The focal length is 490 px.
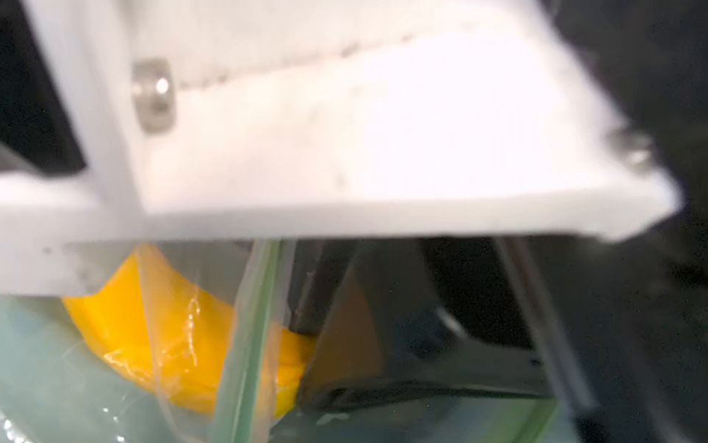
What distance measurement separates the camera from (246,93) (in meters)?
0.054

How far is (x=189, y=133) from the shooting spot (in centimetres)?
5.2

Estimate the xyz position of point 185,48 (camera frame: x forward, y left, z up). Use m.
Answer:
(0.050, 0.018, 0.017)

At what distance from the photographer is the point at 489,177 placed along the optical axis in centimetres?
5.4

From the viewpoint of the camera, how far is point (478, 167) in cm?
5.4

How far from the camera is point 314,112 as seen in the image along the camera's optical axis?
0.175 feet

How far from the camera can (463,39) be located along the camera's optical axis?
0.199 ft

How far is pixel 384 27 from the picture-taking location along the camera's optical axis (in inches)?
2.17

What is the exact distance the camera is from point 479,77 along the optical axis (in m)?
0.059

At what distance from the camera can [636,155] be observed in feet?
0.199
